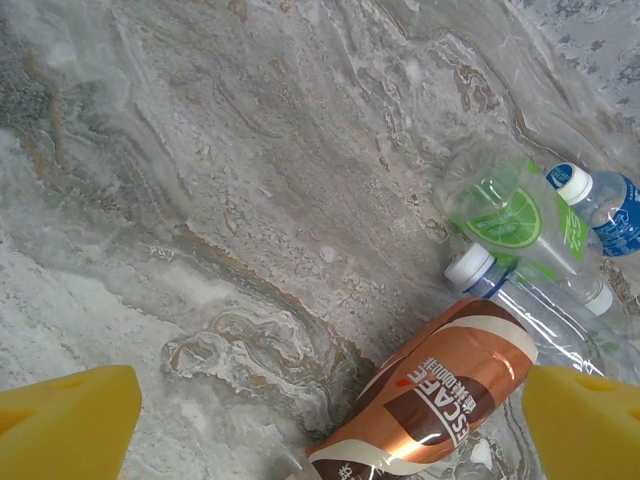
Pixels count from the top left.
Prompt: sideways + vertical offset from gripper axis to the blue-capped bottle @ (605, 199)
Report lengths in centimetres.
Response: 22.2 cm to the right, 3.3 cm down

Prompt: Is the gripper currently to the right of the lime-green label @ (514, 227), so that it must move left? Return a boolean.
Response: False

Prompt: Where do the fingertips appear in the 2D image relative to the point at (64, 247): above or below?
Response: Below

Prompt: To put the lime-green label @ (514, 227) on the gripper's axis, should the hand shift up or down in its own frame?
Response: Down

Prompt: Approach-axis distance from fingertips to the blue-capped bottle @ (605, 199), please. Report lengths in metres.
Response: About 0.230 m

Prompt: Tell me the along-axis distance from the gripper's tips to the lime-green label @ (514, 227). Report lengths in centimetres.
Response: About 16.8 cm

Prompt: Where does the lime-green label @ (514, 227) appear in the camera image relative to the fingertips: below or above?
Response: Above

